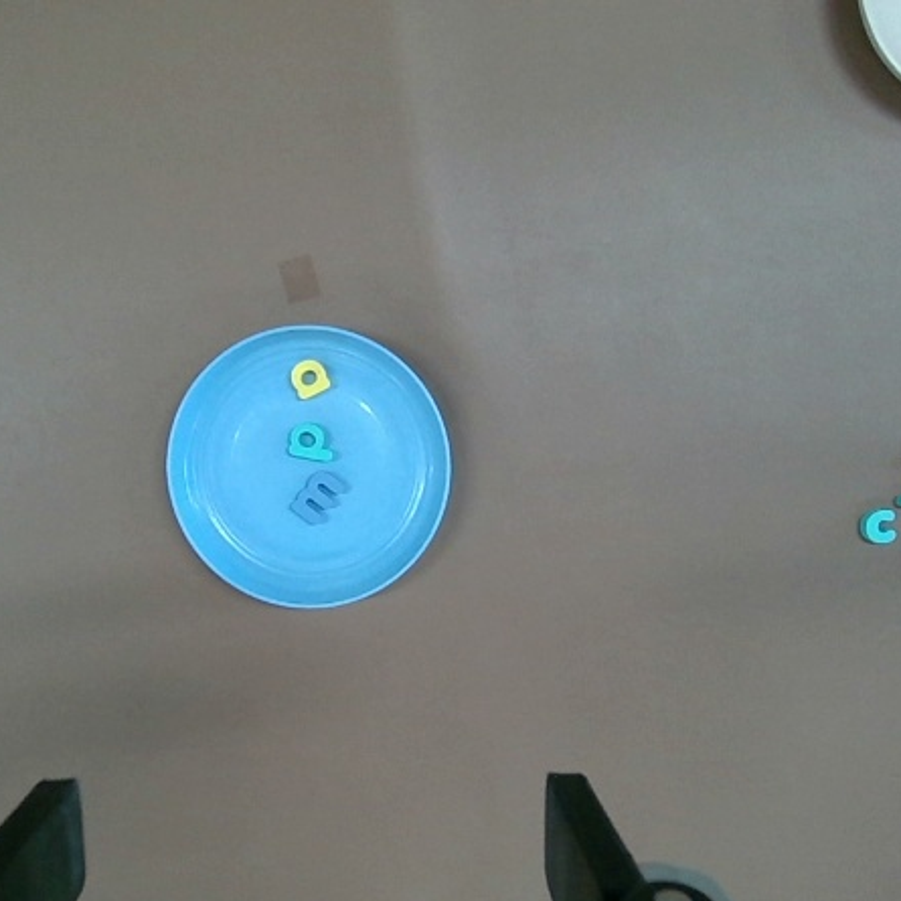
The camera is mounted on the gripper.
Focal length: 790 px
Sideways adjustment for the blue plate located at x=316, y=525? I need it in meters. Around 0.026 meters to the left.
How much does the wrist need to advance for the fingertips to be even with the blue plate located at x=316, y=525? I need it in meters. 0.405 meters along the approach axis.
